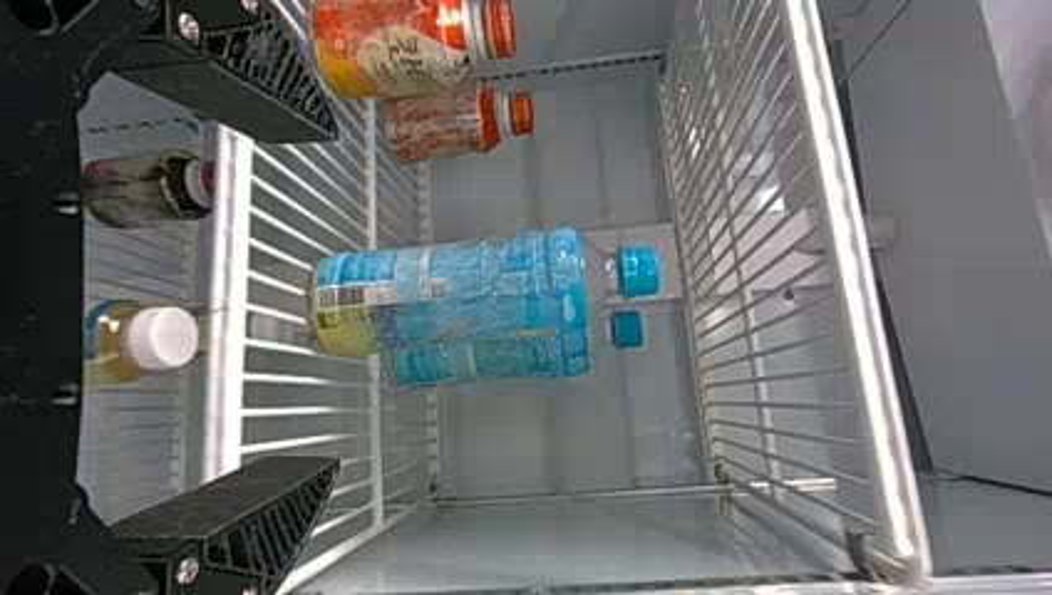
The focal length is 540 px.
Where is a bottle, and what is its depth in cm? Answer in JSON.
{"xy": [400, 48], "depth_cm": 34.3}
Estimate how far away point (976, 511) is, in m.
0.34
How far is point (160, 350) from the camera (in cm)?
33.8
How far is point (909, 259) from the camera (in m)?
0.50
